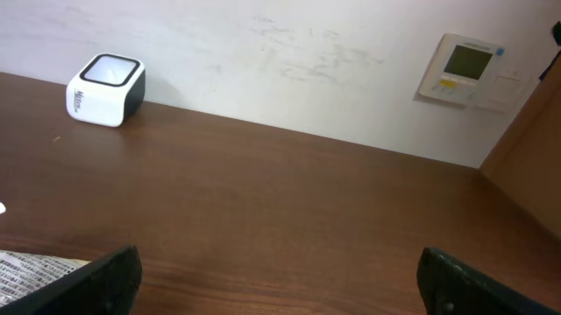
ok so the wall panel at 469,68 and the point at 114,74, which one is further away from the camera in this shot
Options: the point at 114,74 | the wall panel at 469,68
Answer:
the wall panel at 469,68
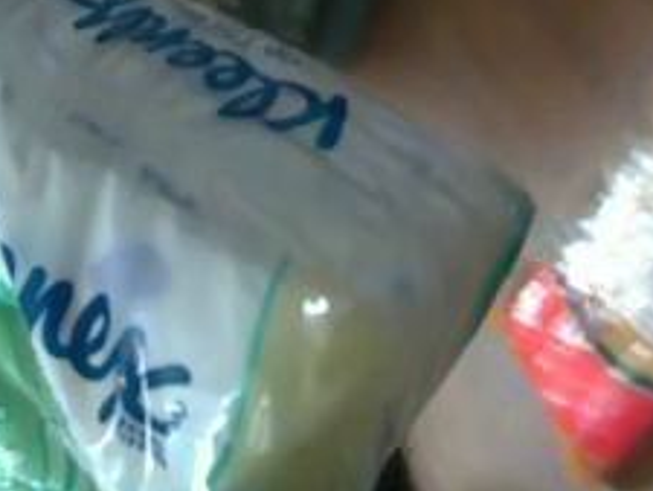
ok so the point at 503,434 and the pack at 158,312, which one is further away from the camera in this shot
Options: the point at 503,434 | the pack at 158,312
Answer:
the point at 503,434
